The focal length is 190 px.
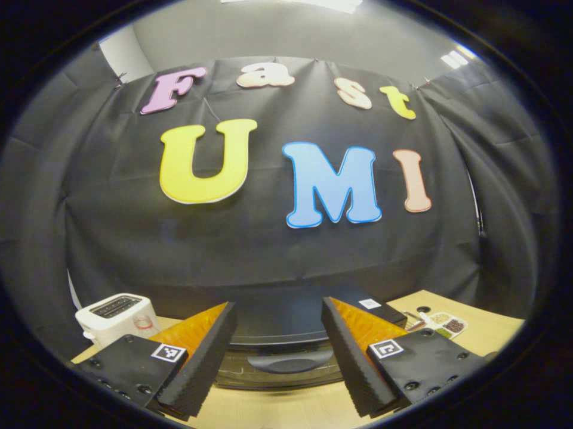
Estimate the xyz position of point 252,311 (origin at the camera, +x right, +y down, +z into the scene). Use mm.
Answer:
(-66, 220, 333)

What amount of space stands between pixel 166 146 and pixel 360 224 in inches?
29.67

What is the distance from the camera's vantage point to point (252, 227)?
56.9 cm

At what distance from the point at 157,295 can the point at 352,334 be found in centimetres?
67.1

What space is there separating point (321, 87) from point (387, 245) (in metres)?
0.815

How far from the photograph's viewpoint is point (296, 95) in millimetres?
658

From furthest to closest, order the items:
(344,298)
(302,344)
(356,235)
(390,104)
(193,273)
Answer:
(390,104) > (356,235) > (193,273) > (344,298) > (302,344)

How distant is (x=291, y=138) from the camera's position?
62.8 centimetres

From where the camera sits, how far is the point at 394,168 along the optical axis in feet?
2.244

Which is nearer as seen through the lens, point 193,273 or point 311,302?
point 311,302

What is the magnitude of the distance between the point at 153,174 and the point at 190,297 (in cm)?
48.8

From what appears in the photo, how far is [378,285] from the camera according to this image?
2.018 feet

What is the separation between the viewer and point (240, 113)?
0.615 meters

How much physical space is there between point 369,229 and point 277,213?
1.073ft

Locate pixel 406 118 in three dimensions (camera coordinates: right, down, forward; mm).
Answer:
(670, -600, 765)

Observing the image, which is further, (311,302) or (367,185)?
(367,185)

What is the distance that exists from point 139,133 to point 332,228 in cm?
85.9

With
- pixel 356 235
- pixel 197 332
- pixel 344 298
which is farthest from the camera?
pixel 356 235

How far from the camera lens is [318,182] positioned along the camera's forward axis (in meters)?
0.615

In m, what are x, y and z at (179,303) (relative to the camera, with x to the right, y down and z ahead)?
(-0.355, 0.340, 0.502)

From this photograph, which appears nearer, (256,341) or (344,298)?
(256,341)

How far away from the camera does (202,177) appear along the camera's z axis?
0.572 meters

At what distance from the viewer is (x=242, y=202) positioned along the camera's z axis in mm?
571
